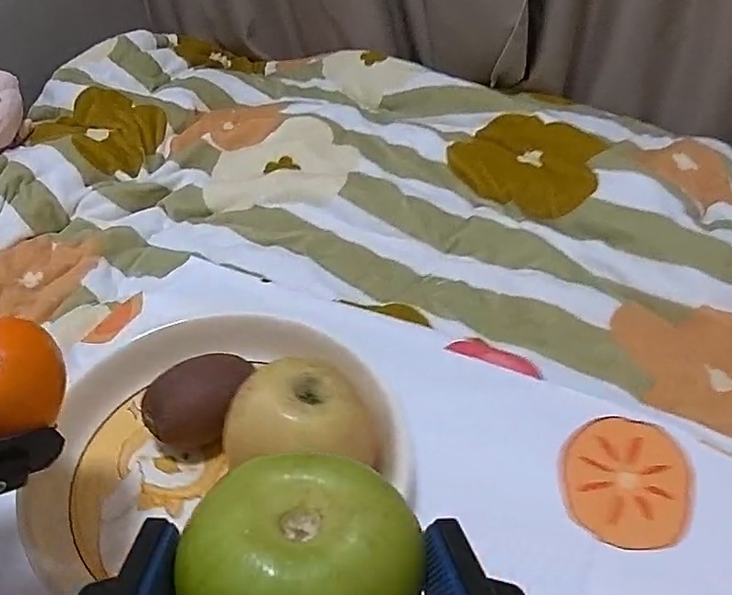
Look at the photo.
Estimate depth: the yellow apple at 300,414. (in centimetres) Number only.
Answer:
22.9
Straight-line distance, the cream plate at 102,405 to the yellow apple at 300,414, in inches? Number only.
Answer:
5.7
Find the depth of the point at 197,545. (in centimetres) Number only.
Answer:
9.6
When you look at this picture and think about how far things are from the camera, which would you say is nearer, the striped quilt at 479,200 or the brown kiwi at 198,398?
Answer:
brown kiwi
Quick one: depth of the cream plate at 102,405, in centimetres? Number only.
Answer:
29.9
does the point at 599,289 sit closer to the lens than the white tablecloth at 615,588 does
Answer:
no
